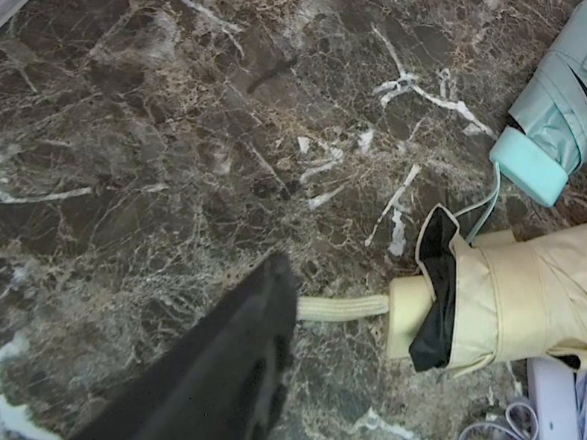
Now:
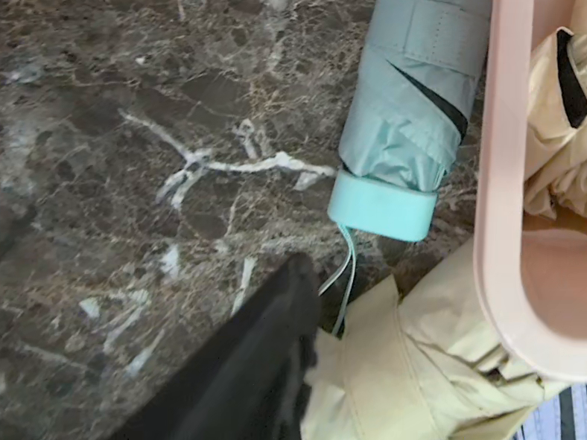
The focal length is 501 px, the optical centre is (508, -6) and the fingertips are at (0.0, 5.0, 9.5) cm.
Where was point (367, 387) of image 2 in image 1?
[507, 274]
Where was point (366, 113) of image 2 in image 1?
[541, 94]
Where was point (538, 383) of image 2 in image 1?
out of view
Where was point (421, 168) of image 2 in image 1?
[567, 151]
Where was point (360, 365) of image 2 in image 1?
[500, 260]
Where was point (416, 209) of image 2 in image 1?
[556, 177]
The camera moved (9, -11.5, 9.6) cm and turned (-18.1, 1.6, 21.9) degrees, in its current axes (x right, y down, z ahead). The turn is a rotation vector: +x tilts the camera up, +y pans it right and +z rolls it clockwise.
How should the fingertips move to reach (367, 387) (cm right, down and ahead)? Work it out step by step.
Same point in image 1: (507, 274)
Lens distortion: small
Corrected for the turn = (507, 274) rotated by (18.1, -1.6, -21.9) degrees = (559, 81)
Parallax in y = 81 - 387 = -306 px
Pixels from centre = 81 - (-6) = 87 px
Depth = (focal length × move down - pixels from centre × move ahead) / parallax = (501 × (-11.5) - 87 × 9.6) / (-306) = (-5761.5 - 835.2) / (-306) = -6596.7 / (-306) = 21.6 cm
Right of the camera ≈ -6.1 cm
Down from the camera ≈ 15.9 cm
Offset = (right, down, depth) - fingertips = (-6.1, 15.9, 21.6) - (0.0, 5.0, 9.5) = (-6.1, 10.9, 12.1) cm
If I closed now, would that point be between the fingertips? no
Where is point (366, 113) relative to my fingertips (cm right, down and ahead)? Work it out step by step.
Same point in image 1: (541, 94)
Lens distortion: small
Corrected for the turn = (541, 94) rotated by (18.1, -1.6, -21.9) degrees = (532, -79)
Parallax in y = -79 - 113 = -192 px
Pixels from centre = -79 - (-6) = -73 px
Depth = (focal length × move down - pixels from centre × move ahead) / parallax = (501 × (-11.5) - (-73) × 9.6) / (-192) = (-5761.5 - (-700.8)) / (-192) = -5060.7 / (-192) = 26.4 cm
Right of the camera ≈ -7.5 cm
Down from the camera ≈ 5.9 cm
Offset = (right, down, depth) - fingertips = (-7.5, 5.9, 26.4) - (0.0, 5.0, 9.5) = (-7.5, 0.9, 16.9) cm
If I closed now, would that point be between the fingertips? no
